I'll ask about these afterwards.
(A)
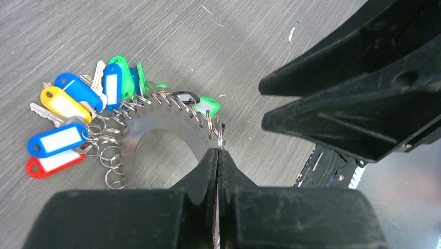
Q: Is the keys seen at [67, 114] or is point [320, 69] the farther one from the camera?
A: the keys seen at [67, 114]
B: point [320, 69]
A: A
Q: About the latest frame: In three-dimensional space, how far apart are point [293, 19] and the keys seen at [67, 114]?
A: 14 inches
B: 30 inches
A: A
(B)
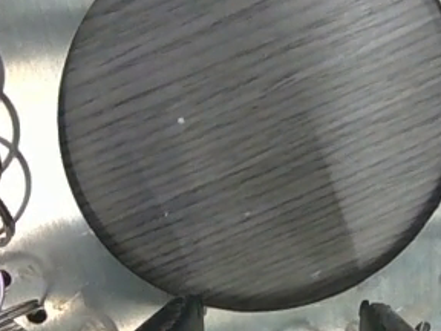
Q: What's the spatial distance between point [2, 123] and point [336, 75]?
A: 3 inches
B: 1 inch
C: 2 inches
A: A
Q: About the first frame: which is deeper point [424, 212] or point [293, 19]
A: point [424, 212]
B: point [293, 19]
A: A
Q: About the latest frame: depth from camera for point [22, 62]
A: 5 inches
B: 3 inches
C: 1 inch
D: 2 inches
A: A
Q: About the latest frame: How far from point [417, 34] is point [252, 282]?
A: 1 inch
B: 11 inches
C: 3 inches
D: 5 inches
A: C
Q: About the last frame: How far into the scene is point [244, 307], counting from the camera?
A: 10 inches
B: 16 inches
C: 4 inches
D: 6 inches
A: D
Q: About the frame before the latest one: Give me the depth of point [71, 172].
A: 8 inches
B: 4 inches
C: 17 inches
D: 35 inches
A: A
